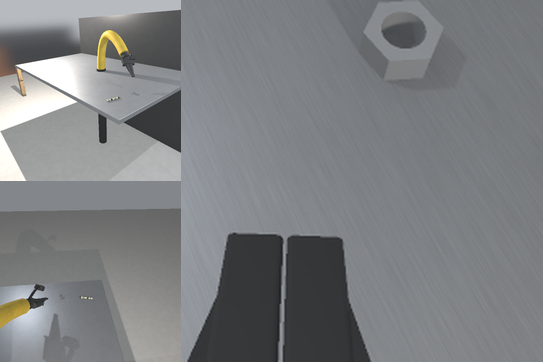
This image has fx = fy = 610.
What is the distance between the camera and the nut seen at 406,24?
[A] 0.827 m [B] 0.436 m [C] 0.230 m [D] 1.566 m
C
How far away does the spot at pixel 383,248 sit from the point where this was shot?
[A] 0.046 m [B] 0.204 m [C] 0.429 m [D] 0.097 m
B
Please report the distance between the lens and the spot at pixel 422,8.
[A] 0.109 m [B] 0.225 m
B
What's the z-distance of the spot at pixel 197,76 from the camera?
[A] 0.218 m [B] 0.093 m [C] 0.142 m
A
I'd like to know the distance between the nut seen at 406,24 and the spot at pixel 503,99.
[A] 0.045 m [B] 0.025 m
A
Determine whether the spot at pixel 503,99 is positioned at a distance of less than 0.5 m from the camera.
[A] No [B] Yes
B
Please give distance of the spot at pixel 197,76 from the spot at pixel 332,119.
[A] 0.076 m [B] 0.052 m
B
